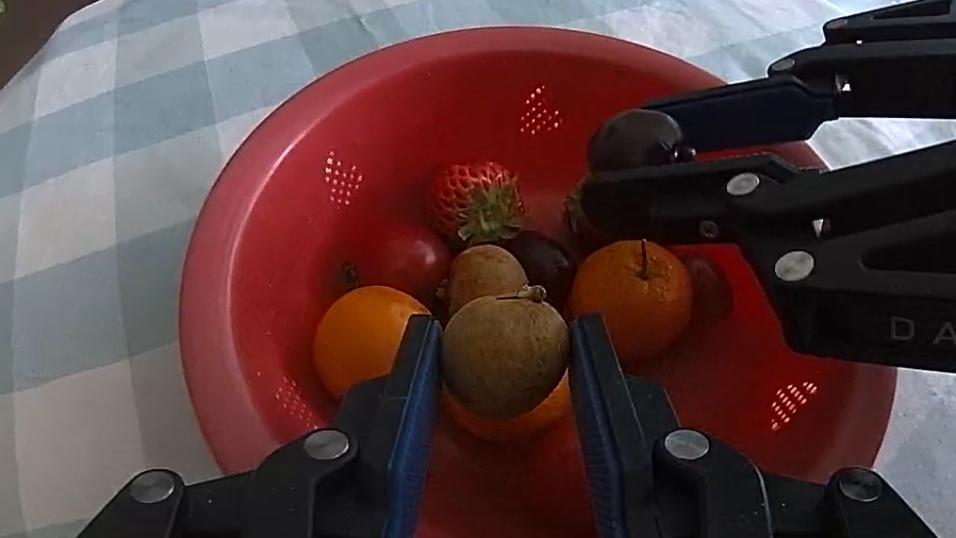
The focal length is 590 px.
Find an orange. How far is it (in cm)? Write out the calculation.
Location: (639, 286)
Edges: (593, 253), (676, 337)
Size in the image = sqrt((676 - 593)^2 + (337 - 253)^2) = 118 px
Physical size ≈ 3.7 cm
Depth = focal length * physical size / size in the image = 590 * 3.7 / 118 = 18.5 cm
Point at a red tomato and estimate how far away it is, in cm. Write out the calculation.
Location: (403, 256)
Edges: (355, 244), (448, 272)
Size in the image = sqrt((448 - 355)^2 + (272 - 244)^2) = 97 px
Physical size ≈ 3.2 cm
Depth = focal length * physical size / size in the image = 590 * 3.2 / 97 = 19.5 cm
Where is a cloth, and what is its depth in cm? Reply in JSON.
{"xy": [115, 154], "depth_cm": 22.7}
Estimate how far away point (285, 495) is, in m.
0.07
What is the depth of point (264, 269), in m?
0.15
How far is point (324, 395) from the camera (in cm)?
15.1
